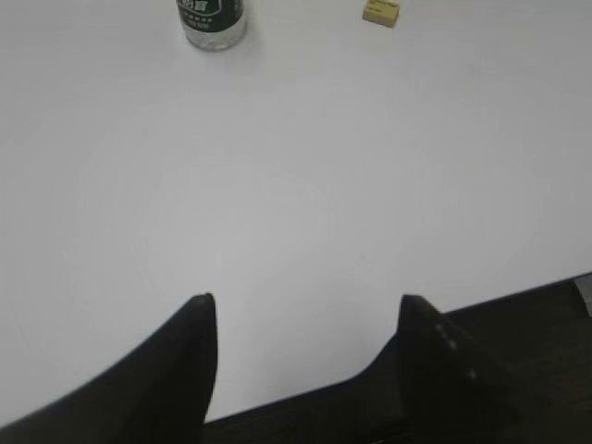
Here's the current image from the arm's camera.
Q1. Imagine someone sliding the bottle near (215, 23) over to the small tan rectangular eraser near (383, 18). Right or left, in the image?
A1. right

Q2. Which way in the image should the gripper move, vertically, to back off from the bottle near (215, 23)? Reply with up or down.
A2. down

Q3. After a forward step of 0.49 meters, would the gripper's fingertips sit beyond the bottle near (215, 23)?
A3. Yes.

